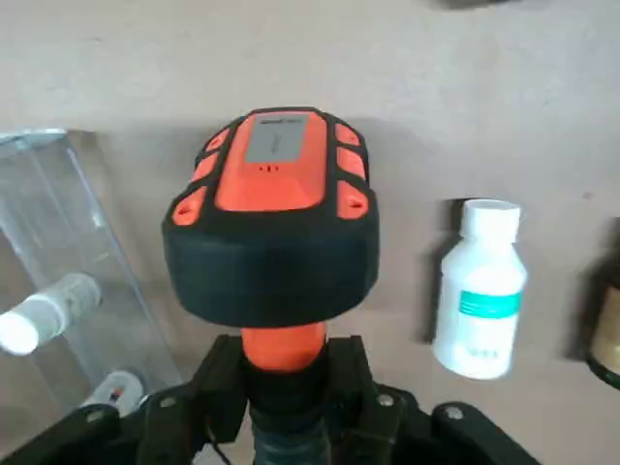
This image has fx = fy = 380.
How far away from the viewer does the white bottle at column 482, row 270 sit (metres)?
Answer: approx. 0.205 metres
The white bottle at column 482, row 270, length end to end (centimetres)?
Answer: approx. 10.4 centimetres
